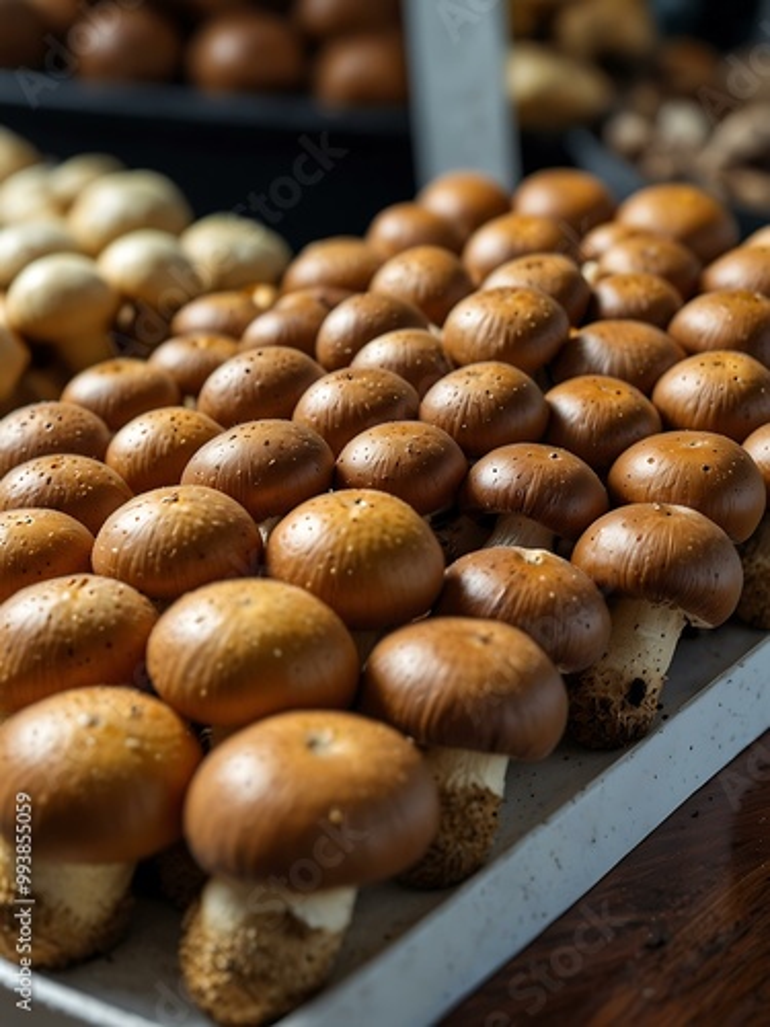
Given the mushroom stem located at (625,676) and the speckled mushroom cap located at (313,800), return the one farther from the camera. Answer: The mushroom stem
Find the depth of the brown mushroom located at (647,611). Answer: 510 mm
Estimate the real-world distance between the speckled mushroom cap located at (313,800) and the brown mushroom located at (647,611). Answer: 127 mm
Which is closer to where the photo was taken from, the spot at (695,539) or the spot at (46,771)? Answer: The spot at (46,771)
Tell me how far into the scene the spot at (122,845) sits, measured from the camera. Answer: 431 mm
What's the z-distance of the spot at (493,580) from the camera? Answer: 481 mm
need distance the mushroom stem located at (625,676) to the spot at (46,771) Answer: 148 mm
